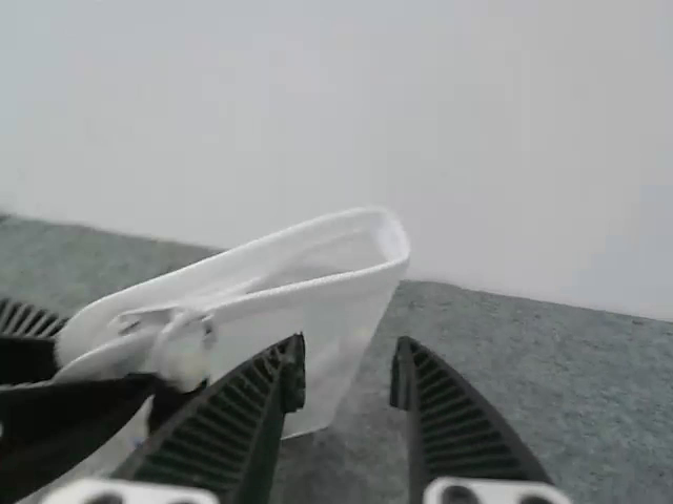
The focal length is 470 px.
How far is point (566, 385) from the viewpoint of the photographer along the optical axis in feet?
1.265

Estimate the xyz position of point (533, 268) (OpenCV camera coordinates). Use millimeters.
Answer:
(189, 16, 480)

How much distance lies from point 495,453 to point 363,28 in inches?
15.08

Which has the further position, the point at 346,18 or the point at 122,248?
the point at 122,248

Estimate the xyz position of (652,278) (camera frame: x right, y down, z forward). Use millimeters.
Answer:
(298, 26, 463)

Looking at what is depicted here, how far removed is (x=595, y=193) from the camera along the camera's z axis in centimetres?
43.2

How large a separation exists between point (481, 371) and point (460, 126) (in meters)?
0.214

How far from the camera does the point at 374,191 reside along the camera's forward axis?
0.471m

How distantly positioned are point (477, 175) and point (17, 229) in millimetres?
496

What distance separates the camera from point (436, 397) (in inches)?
3.97

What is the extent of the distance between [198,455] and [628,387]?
1.337 ft

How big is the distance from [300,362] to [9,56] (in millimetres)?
491

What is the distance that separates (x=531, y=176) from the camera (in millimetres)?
436

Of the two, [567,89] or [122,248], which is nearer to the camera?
[567,89]

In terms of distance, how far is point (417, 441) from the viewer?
3.52 inches

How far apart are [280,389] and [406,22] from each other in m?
0.359

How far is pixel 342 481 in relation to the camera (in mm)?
296

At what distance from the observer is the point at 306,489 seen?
0.950 feet

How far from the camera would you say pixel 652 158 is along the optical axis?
15.97 inches

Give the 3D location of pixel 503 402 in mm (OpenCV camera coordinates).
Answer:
(120, 115, 364)
